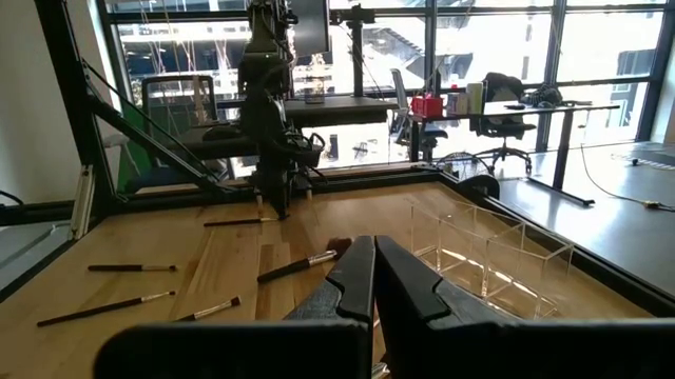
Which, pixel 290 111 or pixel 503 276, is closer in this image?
pixel 503 276

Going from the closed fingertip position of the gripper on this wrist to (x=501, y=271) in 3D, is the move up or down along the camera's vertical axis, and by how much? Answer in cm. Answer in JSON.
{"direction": "down", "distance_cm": 8.5}

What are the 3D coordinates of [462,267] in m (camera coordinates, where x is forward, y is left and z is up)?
(0.444, -0.154, -0.101)

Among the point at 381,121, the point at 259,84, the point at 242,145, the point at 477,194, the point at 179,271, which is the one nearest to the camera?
the point at 179,271

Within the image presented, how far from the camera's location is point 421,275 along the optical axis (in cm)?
7.6

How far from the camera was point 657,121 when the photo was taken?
12.946 feet

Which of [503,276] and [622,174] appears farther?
[622,174]

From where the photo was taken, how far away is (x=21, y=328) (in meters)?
0.369

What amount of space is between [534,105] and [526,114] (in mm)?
264

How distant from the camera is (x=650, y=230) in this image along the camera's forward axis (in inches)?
88.70

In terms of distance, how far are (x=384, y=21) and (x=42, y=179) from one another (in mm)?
3156

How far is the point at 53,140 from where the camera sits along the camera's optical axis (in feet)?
7.935

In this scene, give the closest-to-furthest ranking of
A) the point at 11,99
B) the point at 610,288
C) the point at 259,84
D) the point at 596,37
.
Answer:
the point at 610,288, the point at 259,84, the point at 11,99, the point at 596,37

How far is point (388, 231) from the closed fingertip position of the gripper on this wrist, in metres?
0.463

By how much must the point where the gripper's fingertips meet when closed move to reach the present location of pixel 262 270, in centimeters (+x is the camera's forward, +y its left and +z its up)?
(35.8, 12.2, -9.1)

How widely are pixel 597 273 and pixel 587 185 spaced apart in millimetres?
3268

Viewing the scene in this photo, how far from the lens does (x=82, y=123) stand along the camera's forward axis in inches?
24.43

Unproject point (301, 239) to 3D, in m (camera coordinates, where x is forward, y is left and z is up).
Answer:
(0.549, 0.069, -0.079)

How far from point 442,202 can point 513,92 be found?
277.7 cm

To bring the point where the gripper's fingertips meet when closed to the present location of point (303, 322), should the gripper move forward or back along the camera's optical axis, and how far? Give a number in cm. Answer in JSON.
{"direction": "back", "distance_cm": 7.4}

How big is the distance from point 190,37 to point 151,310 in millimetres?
2987

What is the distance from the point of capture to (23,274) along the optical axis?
1.546ft

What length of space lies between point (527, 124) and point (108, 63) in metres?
3.687

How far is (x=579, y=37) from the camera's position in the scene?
3.591m

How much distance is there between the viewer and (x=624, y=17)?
11.835 ft

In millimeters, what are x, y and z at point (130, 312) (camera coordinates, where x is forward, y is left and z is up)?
(389, 245, -140)

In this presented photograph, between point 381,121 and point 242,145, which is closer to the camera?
point 242,145
